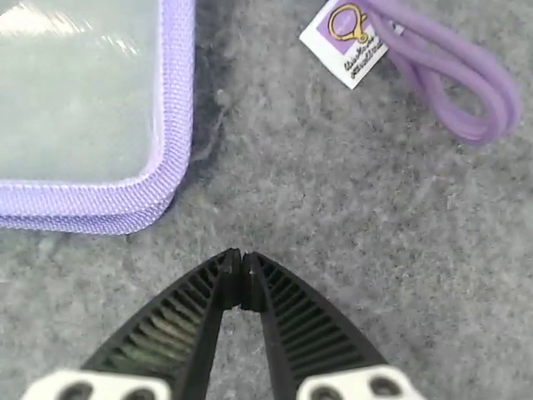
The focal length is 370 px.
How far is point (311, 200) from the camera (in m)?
0.138
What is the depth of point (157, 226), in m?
0.132
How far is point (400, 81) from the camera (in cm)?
14.5
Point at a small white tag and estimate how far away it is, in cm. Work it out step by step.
Location: (341, 37)
Endpoints: (322, 63), (367, 18)
Apparent size = √((367 - 322)² + (63 - 18)²) = 64 px
True size ≈ 2.5 cm
Distance = focal length · true size / apparent size = 370 · 2.5 / 64 = 14.5 cm
